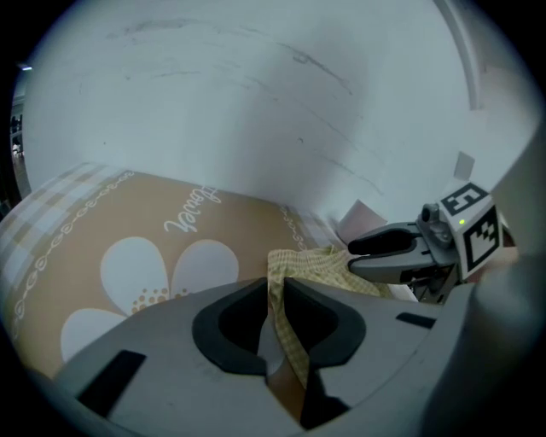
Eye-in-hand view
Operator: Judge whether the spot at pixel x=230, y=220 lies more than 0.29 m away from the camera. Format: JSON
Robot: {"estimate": false}
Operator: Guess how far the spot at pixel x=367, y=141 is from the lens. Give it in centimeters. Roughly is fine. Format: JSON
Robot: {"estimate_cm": 24}
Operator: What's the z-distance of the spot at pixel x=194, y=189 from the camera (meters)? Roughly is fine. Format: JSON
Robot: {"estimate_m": 0.20}
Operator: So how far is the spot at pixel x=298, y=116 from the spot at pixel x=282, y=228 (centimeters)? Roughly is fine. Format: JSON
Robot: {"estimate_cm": 20}
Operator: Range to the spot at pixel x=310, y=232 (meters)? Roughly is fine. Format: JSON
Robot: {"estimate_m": 0.24}
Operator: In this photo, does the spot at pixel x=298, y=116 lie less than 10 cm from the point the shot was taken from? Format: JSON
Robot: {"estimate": false}
